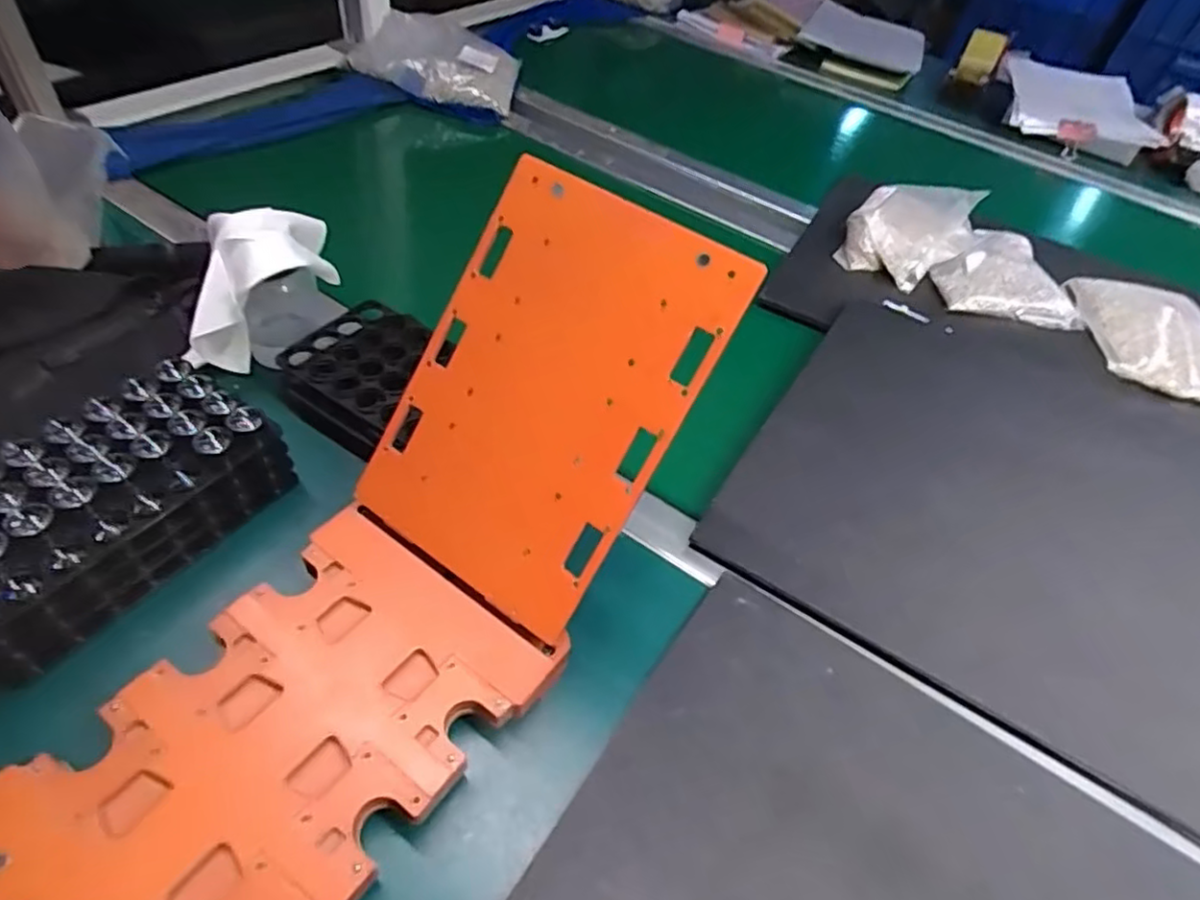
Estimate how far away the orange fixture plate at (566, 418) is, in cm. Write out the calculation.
Opposite edges: (652, 211), (451, 576)
Physical span: about 23.8 cm
Span in pixels = sqrt((652 - 451)^2 + (576 - 211)^2) = 417 px
Focal length: about 670 px
Distance from the camera = focal length * physical span / span in pixels = 670 * 23.8 / 417 = 38.2 cm
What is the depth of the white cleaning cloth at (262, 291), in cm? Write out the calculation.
Opposite edges: (249, 208), (247, 374)
Physical span: about 12.6 cm
Span in pixels = sqrt((249 - 247)^2 + (374 - 208)^2) = 166 px
Distance from the camera = focal length * physical span / span in pixels = 670 * 12.6 / 166 = 50.9 cm
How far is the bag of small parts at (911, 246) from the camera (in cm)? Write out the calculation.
Opposite edges: (833, 258), (989, 191)
Physical span: about 19.2 cm
Span in pixels = sqrt((989 - 833)^2 + (258 - 191)^2) = 170 px
Distance from the camera = focal length * physical span / span in pixels = 670 * 19.2 / 170 = 75.7 cm
